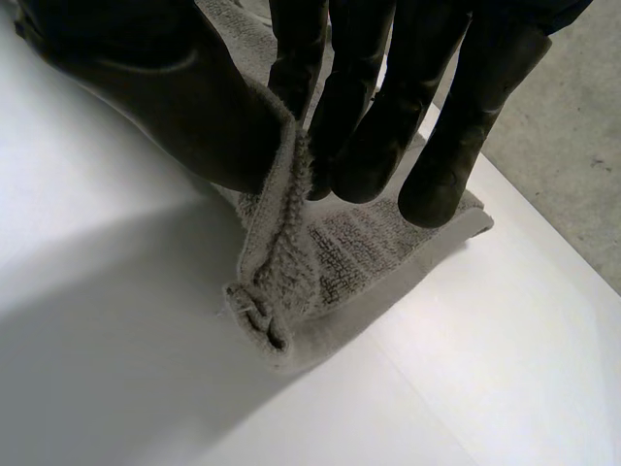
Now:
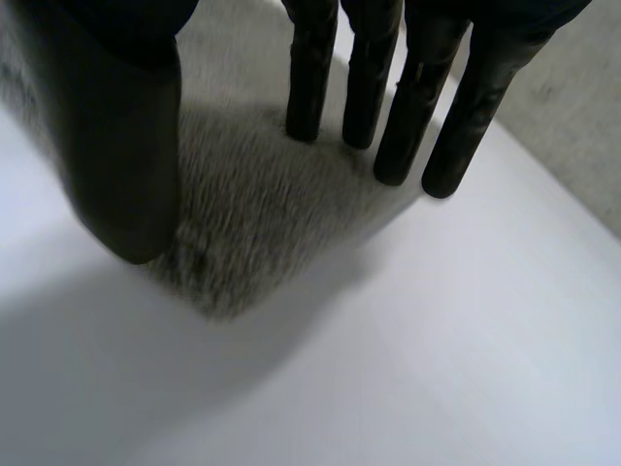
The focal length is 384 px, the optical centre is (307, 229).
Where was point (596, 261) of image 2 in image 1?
[520, 232]
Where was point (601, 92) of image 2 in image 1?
[529, 87]
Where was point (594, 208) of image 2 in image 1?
[526, 191]
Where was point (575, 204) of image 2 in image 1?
[509, 186]
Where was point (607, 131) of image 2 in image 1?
[535, 121]
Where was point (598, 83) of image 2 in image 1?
[526, 79]
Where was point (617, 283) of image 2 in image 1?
[537, 251]
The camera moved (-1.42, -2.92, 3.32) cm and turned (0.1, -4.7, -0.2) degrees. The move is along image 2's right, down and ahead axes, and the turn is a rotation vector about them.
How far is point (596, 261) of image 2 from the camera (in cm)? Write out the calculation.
In image 1: (520, 232)
Lens distortion: small
With the camera's turn undone = (520, 232) rotated by (-0.1, 4.7, 0.2) degrees = (563, 234)
Parallax in x = 563 − 596 = -33 px
Pixels from centre = 563 − 307 = 256 px
Depth = (focal length × move right − pixels from centre × move ahead) ÷ parallax = (384 × (-1.42) − 256 × 3.32) ÷ (-33) = (-545.28 − 849.92) ÷ (-33) = -1395.2 ÷ (-33) = 42.3 cm
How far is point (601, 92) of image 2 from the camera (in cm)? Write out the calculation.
In image 1: (529, 87)
Lens distortion: small
With the camera's turn undone = (529, 87) rotated by (-0.1, 4.7, 0.2) degrees = (574, 81)
Parallax in x = 574 − 601 = -27 px
Pixels from centre = 574 − 307 = 267 px
Depth = (focal length × move right − pixels from centre × move ahead) ÷ parallax = (384 × (-1.42) − 267 × 3.32) ÷ (-27) = (-545.28 − 886.44) ÷ (-27) = -1431.72 ÷ (-27) = 53.0 cm
